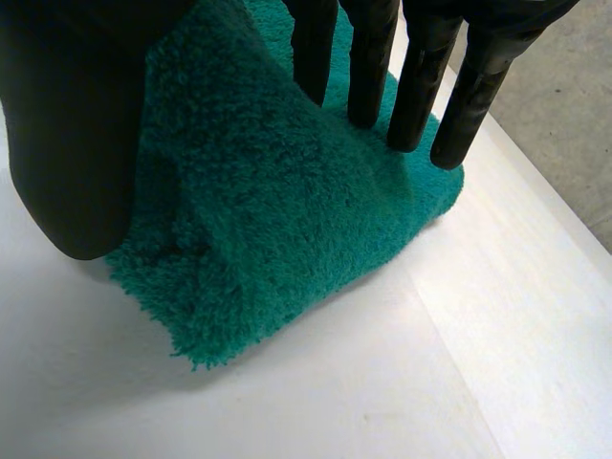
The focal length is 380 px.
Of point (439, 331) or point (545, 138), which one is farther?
point (545, 138)

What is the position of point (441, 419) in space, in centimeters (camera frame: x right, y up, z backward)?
(5.3, -7.4, -14.4)

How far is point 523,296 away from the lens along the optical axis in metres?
0.258

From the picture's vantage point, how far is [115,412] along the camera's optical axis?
0.089 metres

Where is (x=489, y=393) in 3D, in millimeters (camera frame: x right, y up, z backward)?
(85, -76, -170)

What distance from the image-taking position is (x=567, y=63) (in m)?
0.621

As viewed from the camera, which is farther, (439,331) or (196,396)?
(439,331)

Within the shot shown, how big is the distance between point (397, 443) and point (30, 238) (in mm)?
129

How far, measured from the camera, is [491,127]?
63.2cm

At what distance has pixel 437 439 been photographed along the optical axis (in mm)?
137

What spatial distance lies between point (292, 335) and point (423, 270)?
102mm

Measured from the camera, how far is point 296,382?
119 mm

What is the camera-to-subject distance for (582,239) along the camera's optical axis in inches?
19.91

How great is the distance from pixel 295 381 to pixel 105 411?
5.4 cm

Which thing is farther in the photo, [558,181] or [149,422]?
[558,181]

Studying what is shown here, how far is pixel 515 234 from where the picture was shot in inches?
13.11

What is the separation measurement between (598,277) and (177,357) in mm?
484

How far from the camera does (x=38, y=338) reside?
0.090m

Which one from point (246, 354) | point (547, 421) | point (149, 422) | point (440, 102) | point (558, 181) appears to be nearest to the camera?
point (149, 422)

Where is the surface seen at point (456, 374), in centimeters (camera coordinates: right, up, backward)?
(6.8, -6.6, -16.6)

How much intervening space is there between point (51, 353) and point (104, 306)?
16 millimetres

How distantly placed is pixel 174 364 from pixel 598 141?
0.712m

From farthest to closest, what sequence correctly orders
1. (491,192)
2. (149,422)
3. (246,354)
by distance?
(491,192) > (246,354) > (149,422)
